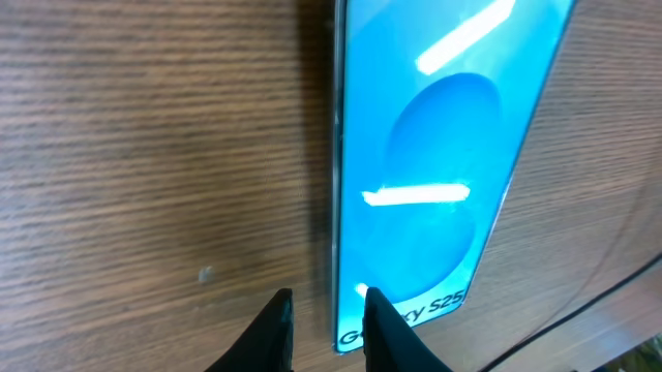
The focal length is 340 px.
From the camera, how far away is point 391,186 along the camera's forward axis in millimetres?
101

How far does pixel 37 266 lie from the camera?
3.25 inches

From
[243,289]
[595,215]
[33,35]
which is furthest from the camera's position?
[595,215]

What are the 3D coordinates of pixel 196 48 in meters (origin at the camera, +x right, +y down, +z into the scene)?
(-0.029, -0.030, 0.072)

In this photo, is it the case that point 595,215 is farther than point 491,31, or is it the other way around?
point 595,215

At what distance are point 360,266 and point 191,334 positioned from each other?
0.063 meters

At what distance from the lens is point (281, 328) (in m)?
0.072

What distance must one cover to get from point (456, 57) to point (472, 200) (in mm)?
55

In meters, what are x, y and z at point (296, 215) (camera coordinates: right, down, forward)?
(-0.011, 0.009, 0.107)

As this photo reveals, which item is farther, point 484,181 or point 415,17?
point 484,181

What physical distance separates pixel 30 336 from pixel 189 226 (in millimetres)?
53

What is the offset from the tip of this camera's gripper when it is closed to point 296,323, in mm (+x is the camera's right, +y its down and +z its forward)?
(-13, 22, 42)

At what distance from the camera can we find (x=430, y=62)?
0.270 ft

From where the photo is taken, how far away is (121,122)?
7.4 centimetres

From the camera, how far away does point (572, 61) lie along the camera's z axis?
12.2 cm

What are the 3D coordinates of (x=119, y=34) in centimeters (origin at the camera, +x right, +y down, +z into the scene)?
(-4.2, -3.0, 6.5)

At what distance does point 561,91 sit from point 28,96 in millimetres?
163

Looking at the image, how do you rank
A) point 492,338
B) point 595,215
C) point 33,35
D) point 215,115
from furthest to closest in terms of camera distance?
1. point 492,338
2. point 595,215
3. point 215,115
4. point 33,35

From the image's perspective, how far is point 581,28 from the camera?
11.5 cm

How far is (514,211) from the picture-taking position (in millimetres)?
161

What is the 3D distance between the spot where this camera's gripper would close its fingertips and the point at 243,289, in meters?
0.035

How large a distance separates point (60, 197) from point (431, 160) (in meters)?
0.097

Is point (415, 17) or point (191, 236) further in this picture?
point (191, 236)

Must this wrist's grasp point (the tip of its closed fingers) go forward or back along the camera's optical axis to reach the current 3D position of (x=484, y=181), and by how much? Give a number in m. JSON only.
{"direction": "forward", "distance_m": 0.021}

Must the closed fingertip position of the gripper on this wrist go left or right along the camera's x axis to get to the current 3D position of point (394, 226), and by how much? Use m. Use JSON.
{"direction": "right", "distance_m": 0.022}

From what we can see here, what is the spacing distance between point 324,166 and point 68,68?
6.4cm

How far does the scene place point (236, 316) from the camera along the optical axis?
121mm
